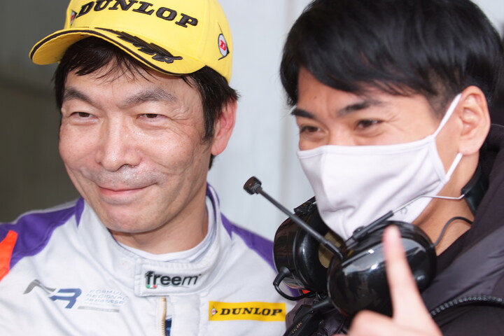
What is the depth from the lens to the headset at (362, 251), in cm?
131.7
